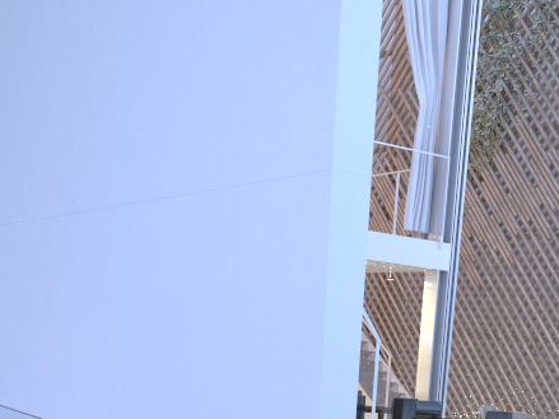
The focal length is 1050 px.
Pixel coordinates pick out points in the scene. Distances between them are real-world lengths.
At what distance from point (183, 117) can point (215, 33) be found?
48cm

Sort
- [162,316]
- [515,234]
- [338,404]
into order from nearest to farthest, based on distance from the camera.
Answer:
[338,404] < [162,316] < [515,234]

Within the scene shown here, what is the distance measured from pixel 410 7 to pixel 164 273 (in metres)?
2.34

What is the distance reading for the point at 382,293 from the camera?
10.7 metres

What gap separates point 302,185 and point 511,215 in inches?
185

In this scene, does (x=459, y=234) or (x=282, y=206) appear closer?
(x=282, y=206)

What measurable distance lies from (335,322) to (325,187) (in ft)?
1.73

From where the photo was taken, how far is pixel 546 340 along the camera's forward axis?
8924 mm

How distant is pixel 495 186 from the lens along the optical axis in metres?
9.61

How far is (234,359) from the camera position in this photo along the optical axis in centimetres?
554

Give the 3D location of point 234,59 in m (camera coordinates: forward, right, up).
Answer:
(5.76, -0.19, 0.62)

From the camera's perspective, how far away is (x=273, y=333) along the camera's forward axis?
5.20 meters

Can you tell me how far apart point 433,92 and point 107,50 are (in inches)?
77.6

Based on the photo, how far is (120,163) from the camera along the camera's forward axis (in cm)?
706

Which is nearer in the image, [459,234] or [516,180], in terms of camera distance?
[459,234]

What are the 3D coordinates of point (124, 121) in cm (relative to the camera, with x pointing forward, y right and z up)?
(702, -87, 43)

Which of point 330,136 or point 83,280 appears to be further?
point 83,280

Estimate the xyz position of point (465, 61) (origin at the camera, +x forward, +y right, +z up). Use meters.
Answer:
(7.57, 1.17, 0.86)

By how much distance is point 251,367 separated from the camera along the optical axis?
5.38 m

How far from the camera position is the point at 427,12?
7.55m

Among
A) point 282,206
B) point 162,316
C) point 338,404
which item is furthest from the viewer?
point 162,316

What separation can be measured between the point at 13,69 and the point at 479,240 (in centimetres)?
378

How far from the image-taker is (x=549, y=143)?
30.1ft
